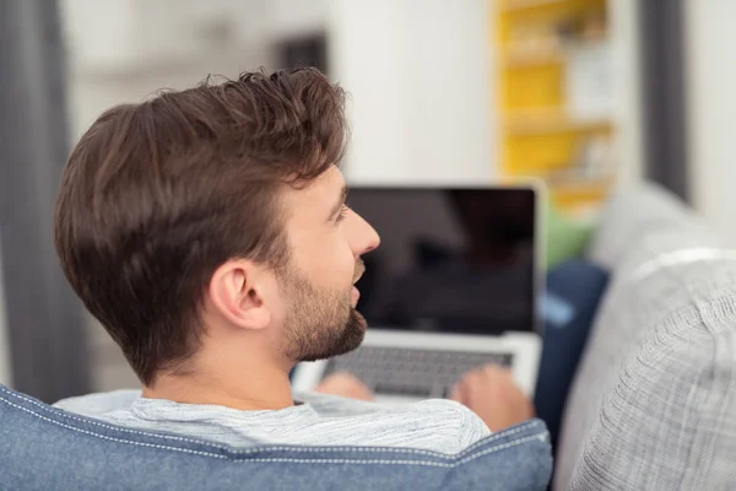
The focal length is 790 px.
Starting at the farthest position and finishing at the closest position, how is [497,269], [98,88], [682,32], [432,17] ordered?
[432,17] > [682,32] > [98,88] > [497,269]

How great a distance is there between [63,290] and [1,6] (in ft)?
2.58

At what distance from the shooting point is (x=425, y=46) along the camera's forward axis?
5098mm

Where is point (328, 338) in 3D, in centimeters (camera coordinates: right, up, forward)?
(-4, -10, 83)

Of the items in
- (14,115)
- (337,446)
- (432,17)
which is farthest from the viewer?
(432,17)

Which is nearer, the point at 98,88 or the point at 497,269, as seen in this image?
the point at 497,269

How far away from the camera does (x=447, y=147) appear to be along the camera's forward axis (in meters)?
5.16

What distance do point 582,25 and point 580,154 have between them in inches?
28.3

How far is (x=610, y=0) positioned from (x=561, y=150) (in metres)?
0.93

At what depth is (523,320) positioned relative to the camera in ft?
5.46

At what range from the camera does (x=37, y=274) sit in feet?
7.16

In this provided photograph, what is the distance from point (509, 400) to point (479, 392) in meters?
0.06

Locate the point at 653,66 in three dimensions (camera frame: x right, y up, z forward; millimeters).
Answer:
(1489, 932, 4109)

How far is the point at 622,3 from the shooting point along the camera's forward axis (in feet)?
13.9

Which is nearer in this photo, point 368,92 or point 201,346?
point 201,346

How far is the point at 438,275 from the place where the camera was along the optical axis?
5.61ft

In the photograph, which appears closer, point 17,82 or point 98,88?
point 17,82

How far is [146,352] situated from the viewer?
788 millimetres

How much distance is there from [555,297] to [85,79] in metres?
1.71

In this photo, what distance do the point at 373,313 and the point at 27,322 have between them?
1041 millimetres

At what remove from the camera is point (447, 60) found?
5.14 metres

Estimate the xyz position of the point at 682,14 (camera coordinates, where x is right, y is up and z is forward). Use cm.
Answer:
(160, 117, 399)

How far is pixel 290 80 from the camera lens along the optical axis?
2.72 ft
